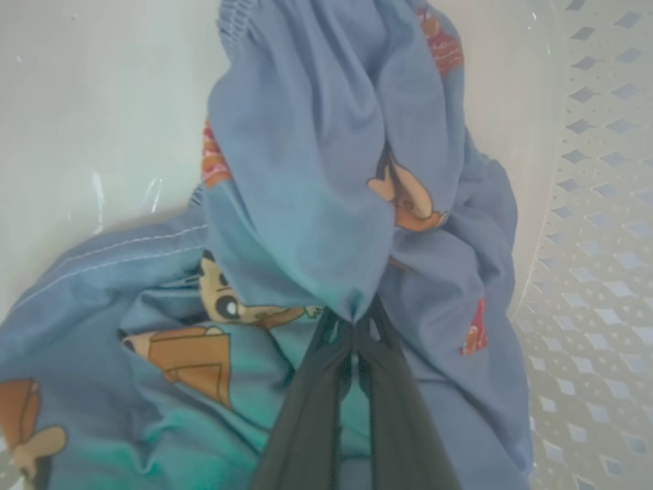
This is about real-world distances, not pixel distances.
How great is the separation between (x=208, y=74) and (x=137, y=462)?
0.121 meters

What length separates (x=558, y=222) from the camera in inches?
6.27

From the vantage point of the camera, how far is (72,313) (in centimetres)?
11.9

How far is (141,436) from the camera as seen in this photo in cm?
10.7

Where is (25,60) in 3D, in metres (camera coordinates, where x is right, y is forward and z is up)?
(-0.081, 0.092, 0.050)

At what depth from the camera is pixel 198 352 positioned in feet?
0.375

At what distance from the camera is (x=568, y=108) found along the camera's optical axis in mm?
143

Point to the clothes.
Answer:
[309, 203]

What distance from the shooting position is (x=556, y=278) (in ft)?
0.543

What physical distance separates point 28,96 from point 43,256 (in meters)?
0.051

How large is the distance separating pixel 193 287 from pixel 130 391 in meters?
0.038

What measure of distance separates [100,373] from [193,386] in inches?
1.26

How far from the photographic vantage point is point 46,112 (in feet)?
0.326

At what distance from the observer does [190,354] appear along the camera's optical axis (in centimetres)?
11.4

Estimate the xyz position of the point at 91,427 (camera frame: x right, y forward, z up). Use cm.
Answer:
(-7.0, 10.5, -5.4)
